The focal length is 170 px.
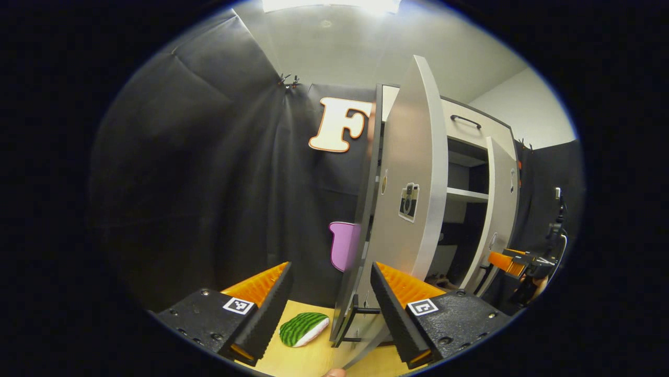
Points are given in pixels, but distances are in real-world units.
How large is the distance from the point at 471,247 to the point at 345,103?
949mm

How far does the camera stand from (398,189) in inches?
8.16

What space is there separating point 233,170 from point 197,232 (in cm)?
24.7

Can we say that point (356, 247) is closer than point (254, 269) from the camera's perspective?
Yes

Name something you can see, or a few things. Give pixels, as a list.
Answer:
- green striped toy (303, 329)
- table (313, 356)

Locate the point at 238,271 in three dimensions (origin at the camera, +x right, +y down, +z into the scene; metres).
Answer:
(-0.361, 0.339, 0.484)

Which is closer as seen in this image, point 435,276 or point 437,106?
point 437,106

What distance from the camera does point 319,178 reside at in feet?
2.408

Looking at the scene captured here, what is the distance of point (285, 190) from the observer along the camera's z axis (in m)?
0.720

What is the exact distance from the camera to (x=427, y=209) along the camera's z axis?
11.1 centimetres

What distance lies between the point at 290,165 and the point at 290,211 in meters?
0.239

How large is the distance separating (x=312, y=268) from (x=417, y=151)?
784mm

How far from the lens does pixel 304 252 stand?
74.2 centimetres

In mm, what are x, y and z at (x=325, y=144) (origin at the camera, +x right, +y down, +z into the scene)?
(-38, -240, 719)

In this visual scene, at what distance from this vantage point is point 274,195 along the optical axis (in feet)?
2.243

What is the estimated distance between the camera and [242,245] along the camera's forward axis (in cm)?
52.2

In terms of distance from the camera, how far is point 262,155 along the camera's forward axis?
0.603 meters

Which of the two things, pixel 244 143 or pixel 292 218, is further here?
pixel 292 218
